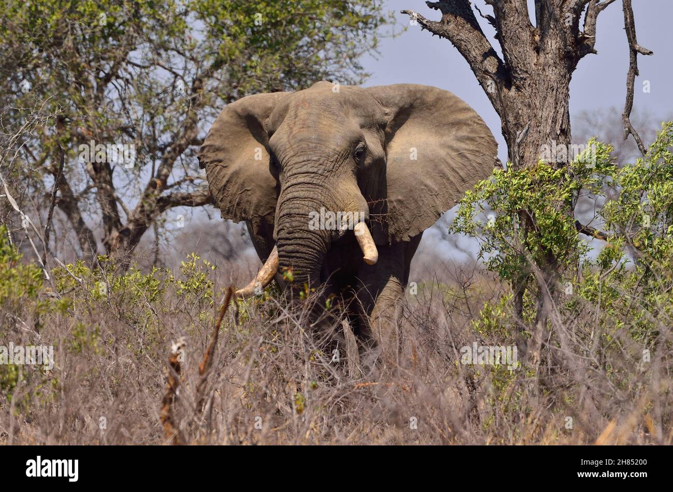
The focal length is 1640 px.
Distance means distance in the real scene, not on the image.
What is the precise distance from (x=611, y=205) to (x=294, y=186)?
8.48ft

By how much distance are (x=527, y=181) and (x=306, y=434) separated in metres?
4.26

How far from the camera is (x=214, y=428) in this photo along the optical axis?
979 centimetres

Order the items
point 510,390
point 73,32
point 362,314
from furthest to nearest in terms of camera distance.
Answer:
point 73,32 > point 362,314 > point 510,390

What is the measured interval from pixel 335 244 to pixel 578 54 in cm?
301

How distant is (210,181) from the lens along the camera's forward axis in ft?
55.9

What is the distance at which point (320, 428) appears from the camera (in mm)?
10523

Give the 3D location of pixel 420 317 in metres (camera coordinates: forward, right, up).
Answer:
(14.16, 0.73, -0.62)

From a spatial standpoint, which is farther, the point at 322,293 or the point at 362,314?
the point at 362,314

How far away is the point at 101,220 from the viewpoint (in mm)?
30891

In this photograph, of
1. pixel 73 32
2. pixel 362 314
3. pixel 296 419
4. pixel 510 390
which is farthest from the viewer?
pixel 73 32

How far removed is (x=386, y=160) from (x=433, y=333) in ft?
10.1

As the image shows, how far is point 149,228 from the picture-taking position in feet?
104

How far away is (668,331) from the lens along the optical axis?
991 centimetres

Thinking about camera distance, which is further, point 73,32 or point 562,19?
point 73,32

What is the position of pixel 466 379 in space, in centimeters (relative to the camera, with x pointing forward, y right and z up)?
(1230, 98, -101)

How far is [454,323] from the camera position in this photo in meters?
14.6

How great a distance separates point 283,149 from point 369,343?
2136 millimetres

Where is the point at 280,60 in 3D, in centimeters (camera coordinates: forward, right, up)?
(2902, -98, 328)

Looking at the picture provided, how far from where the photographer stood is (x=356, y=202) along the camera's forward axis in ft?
45.2

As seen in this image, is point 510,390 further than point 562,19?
No

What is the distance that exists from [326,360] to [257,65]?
683 inches

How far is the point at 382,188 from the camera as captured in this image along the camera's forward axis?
1548 centimetres
